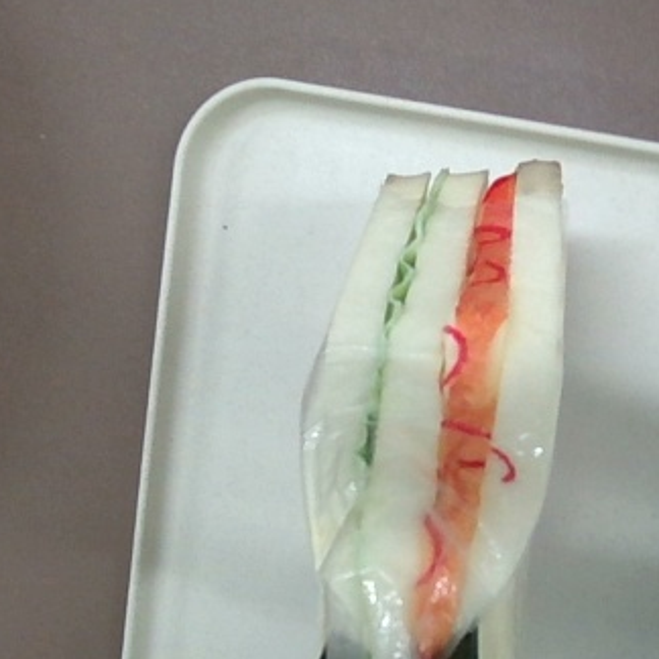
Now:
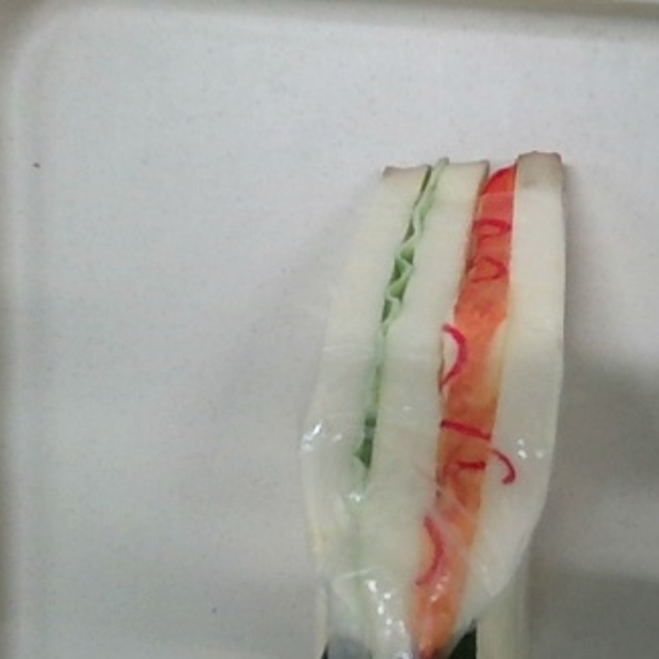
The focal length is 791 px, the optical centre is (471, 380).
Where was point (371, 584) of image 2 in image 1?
moved
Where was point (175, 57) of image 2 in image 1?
[345, 159]
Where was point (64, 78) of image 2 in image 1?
[256, 165]
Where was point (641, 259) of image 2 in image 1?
out of view
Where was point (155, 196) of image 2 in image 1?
[316, 260]
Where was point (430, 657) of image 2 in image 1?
moved
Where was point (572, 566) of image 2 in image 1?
[610, 567]
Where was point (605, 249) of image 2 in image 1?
[657, 332]
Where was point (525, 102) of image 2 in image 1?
[608, 219]
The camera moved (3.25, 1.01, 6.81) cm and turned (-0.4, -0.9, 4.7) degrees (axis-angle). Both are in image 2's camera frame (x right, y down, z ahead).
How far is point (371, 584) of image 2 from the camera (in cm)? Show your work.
Match in image 1: it moved, so can't triangulate
Estimated depth: about 13.6 cm
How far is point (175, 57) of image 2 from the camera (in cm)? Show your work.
Match in image 1: (345, 159)
Lens distortion: small
With the camera's turn undone = (345, 159) rotated by (0.4, 0.9, -4.7) degrees = (340, 164)
Parallax in x = 340 - 175 = 165 px
Pixels from centre = 340 - 471 = -131 px
Depth = (focal length * move right - pixels from centre * move ahead) / parallax = (791 * 3.25 - (-131) * 6.81) / 165 = (2570.75 - (-892.11)) / 165 = 3462.86 / 165 = 21.0 cm
